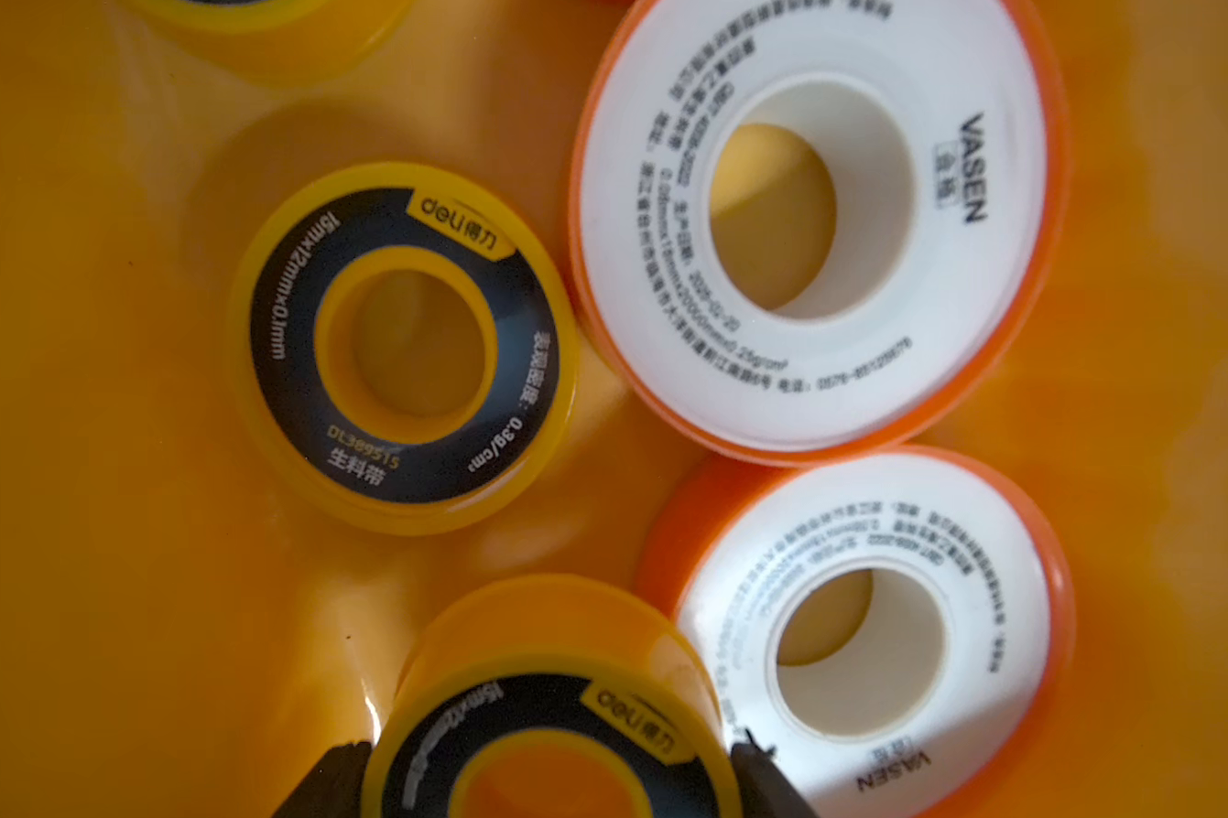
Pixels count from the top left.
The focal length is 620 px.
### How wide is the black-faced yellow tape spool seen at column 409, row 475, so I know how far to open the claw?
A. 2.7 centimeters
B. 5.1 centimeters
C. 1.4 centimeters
B

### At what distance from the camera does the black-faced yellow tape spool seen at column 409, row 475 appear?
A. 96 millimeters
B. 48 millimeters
A

